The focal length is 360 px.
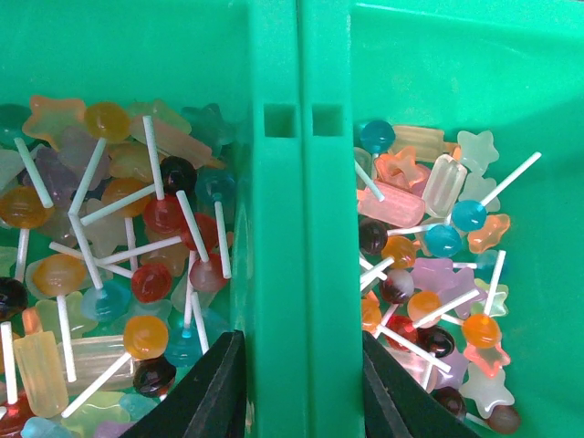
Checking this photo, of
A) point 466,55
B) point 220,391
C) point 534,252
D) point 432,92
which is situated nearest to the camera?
point 220,391

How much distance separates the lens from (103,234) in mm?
144

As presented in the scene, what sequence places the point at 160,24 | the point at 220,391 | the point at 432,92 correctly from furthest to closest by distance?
the point at 432,92, the point at 160,24, the point at 220,391

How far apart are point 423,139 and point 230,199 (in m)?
0.105

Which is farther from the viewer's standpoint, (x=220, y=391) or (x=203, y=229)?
(x=203, y=229)

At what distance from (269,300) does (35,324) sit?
0.112 m

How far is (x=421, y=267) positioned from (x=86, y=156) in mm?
160

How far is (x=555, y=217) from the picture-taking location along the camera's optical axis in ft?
0.585

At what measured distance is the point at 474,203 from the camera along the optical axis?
0.614ft

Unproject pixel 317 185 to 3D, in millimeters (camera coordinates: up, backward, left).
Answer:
(8, -82, -5)

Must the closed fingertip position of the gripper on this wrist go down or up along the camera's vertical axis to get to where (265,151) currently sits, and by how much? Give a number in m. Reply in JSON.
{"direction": "up", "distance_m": 0.050}

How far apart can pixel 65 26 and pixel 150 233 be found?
77mm

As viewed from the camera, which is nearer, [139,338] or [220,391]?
[220,391]

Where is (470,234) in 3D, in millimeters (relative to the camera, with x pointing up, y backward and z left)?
(-6, -194, -95)

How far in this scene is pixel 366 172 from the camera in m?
0.171

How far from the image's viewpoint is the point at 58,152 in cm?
14.4

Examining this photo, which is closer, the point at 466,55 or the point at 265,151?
the point at 265,151

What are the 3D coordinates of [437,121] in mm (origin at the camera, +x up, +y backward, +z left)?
(51, -181, -72)

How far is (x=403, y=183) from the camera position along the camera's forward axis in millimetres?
178

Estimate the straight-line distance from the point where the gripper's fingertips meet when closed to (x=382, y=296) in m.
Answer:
0.084

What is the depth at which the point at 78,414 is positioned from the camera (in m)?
0.136

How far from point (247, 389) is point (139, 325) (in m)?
0.078

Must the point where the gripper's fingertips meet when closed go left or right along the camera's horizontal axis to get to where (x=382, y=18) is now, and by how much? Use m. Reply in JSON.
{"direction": "right", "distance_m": 0.027}

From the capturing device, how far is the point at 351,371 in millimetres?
77

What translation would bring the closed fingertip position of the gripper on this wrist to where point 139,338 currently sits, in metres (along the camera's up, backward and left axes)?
(-0.011, -0.043, 0.062)

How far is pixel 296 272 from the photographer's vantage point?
0.080 metres
